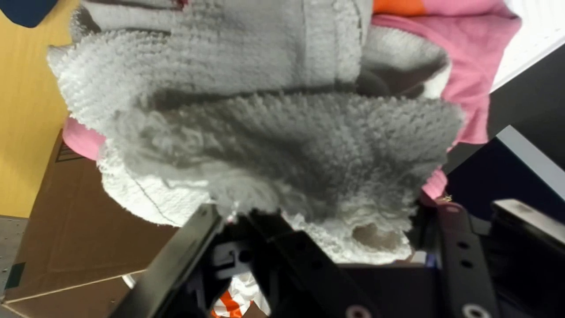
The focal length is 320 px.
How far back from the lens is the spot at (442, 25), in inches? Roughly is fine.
6
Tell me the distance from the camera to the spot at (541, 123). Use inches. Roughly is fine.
80
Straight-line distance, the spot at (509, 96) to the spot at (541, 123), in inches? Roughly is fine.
17
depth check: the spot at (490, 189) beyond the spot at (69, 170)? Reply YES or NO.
YES.
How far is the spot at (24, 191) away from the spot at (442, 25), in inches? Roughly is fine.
26
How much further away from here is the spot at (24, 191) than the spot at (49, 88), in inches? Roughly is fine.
5
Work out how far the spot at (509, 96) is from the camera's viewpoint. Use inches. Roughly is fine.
71
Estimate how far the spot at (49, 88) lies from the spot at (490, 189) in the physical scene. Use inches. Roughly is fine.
96
